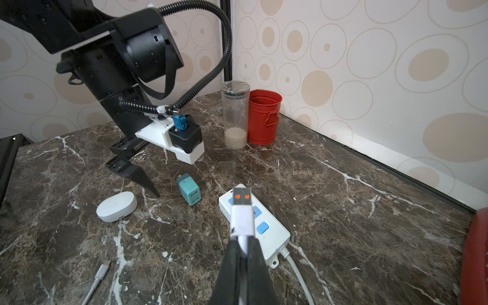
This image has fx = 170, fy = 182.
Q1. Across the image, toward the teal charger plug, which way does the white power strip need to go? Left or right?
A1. Left.

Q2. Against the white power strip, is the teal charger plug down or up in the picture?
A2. Up.

